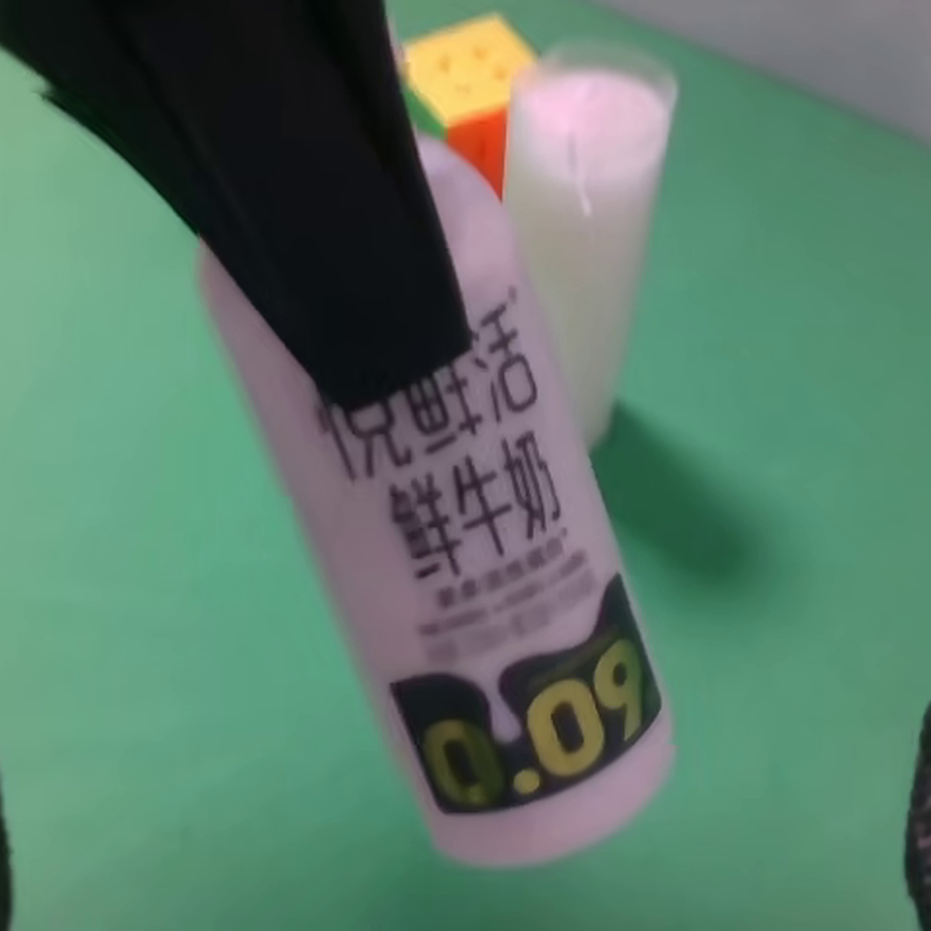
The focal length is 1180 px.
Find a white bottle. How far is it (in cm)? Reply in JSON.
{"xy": [449, 503], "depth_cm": 16.9}
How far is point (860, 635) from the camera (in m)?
0.427
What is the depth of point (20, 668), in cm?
41.3
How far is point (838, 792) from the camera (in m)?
0.393
